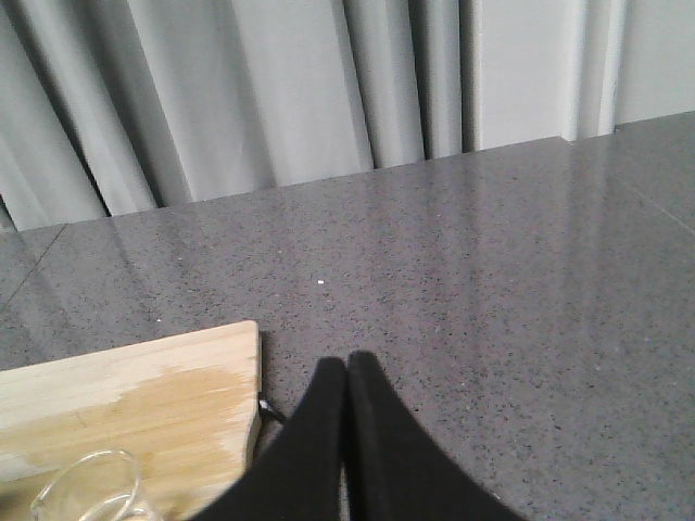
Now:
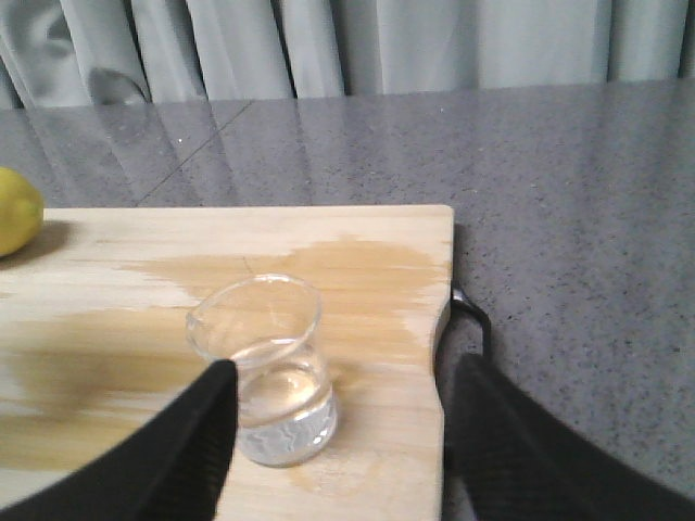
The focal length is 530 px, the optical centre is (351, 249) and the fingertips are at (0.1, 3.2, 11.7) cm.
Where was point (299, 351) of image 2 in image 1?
[132, 506]
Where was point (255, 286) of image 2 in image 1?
[85, 464]
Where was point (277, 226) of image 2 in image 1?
[104, 372]
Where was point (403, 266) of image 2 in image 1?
[219, 389]
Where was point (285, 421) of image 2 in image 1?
out of view
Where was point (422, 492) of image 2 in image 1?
out of view
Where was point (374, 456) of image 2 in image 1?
out of view
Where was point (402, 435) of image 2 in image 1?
out of view
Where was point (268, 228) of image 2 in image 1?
[96, 376]
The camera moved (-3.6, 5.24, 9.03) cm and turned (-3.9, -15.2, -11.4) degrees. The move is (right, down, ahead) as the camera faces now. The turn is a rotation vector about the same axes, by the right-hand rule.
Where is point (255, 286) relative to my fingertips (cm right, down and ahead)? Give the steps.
Match in image 1: (85, 464)
Lens distortion: small
Corrected for the turn = (85, 464) rotated by (3.9, 15.2, 11.4) degrees = (218, 368)
Parallax in y = 368 - 286 = 82 px
Pixels from centre = 368 - 249 = 119 px
Depth = (focal length × move down - pixels from centre × move ahead) / parallax = (530 × 5.24 - 119 × 9.03) / 82 = (2777.2 - 1074.57) / 82 = 1702.63 / 82 = 20.8 cm
Right of the camera = (x - centre x) × depth / focal length = (255 - 351) × 20.8 / 530 = -3.8 cm
Down from the camera = (y - centre y) × depth / focal length = (286 - 249) × 20.8 / 530 = 1.5 cm
From the fingertips = (right, down, depth) - fingertips = (-3.8, 1.5, 20.8) - (0.1, 3.2, 11.7) = (-3.9, -1.7, 9.1) cm
Between the fingers? no
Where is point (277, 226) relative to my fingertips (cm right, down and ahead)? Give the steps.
Match in image 1: (104, 372)
Lens distortion: small
Corrected for the turn = (104, 372) rotated by (3.9, 15.2, 11.4) degrees = (247, 293)
Parallax in y = 293 - 226 = 67 px
Pixels from centre = 293 - 249 = 44 px
Depth = (focal length × move down - pixels from centre × move ahead) / parallax = (530 × 5.24 - 44 × 9.03) / 67 = (2777.2 - 397.32) / 67 = 2379.88 / 67 = 35.5 cm
Right of the camera = (x - centre x) × depth / focal length = (277 - 351) × 35.5 / 530 = -5.0 cm
Down from the camera = (y - centre y) × depth / focal length = (226 - 249) × 35.5 / 530 = -1.5 cm
From the fingertips = (right, down, depth) - fingertips = (-5.0, -1.5, 35.5) - (0.1, 3.2, 11.7) = (-5.1, -4.7, 23.8) cm
Between the fingers? no
